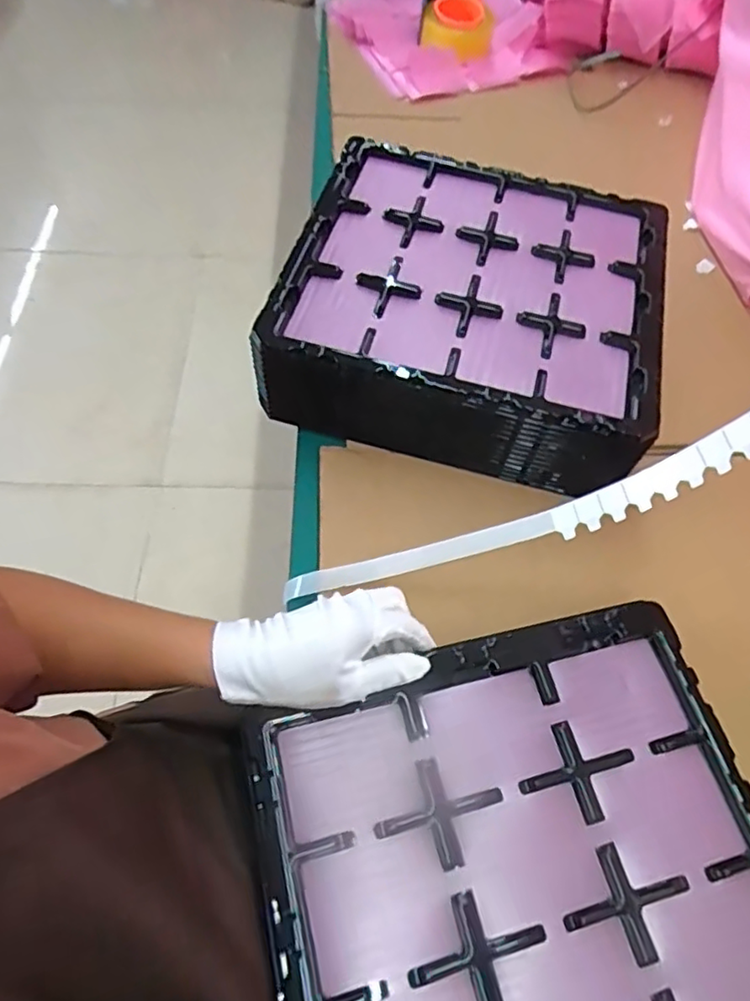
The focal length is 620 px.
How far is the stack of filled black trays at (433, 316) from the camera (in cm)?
66.4
